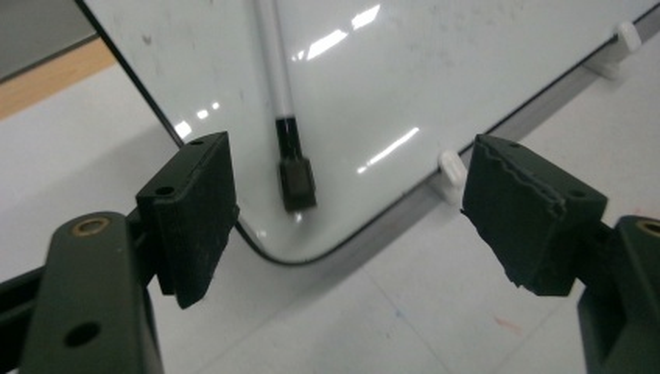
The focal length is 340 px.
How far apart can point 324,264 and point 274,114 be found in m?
0.09

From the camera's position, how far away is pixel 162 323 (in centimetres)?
19.7

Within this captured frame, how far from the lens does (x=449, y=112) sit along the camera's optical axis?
0.20m

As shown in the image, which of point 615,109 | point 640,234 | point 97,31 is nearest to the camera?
point 640,234

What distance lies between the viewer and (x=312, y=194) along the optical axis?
161 mm

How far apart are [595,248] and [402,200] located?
0.401 ft

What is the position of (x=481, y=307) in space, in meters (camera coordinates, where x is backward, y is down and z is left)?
(-0.184, 0.066, -0.083)

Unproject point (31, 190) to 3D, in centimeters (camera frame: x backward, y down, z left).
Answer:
(-25.8, 0.3, 23.0)

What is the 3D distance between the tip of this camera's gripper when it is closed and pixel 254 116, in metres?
0.07

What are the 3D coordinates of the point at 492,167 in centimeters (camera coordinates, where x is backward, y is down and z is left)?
(-9.2, -0.5, -4.4)

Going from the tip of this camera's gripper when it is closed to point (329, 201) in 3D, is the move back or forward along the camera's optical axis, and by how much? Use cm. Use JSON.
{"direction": "forward", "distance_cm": 6.9}

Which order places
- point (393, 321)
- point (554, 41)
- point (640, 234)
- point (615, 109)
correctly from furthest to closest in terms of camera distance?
point (615, 109)
point (554, 41)
point (393, 321)
point (640, 234)

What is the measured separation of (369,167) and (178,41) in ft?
0.36

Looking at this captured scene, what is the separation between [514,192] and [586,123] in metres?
0.21

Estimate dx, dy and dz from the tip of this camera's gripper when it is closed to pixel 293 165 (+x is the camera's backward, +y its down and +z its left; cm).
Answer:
(-5.3, -0.5, 2.2)

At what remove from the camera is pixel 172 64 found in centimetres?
15.1

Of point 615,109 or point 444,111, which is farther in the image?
point 615,109

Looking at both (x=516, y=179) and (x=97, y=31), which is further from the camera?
(x=97, y=31)

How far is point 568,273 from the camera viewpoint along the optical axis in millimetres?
76

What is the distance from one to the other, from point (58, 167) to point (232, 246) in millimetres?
171

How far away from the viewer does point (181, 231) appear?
7.4 centimetres

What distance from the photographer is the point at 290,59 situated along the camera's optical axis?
167 millimetres

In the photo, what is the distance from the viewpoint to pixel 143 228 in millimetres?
75

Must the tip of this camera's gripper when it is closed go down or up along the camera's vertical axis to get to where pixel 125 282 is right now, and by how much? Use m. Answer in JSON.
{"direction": "down", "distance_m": 0.021}

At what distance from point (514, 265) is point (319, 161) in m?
0.11

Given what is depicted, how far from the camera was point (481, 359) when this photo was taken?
172 mm
